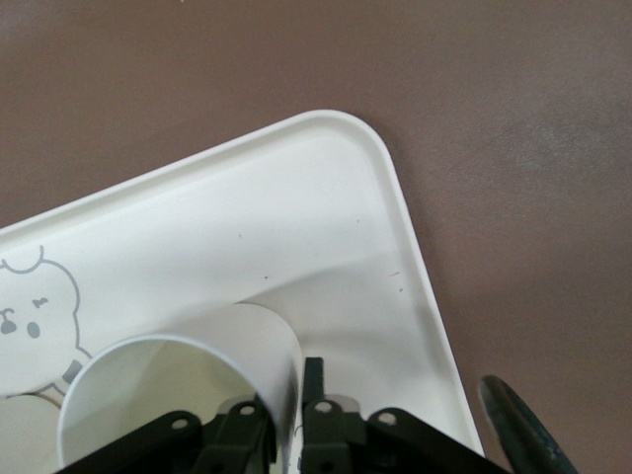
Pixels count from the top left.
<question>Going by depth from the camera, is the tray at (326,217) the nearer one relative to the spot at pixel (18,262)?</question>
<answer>yes</answer>
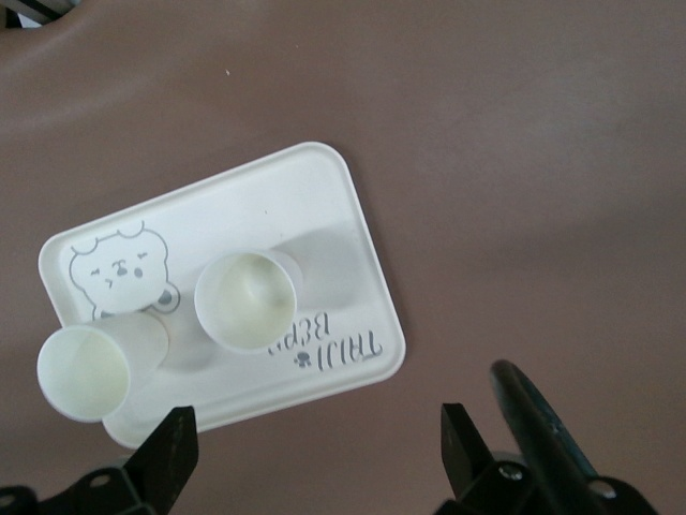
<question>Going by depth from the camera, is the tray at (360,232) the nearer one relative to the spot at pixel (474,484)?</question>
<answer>no</answer>
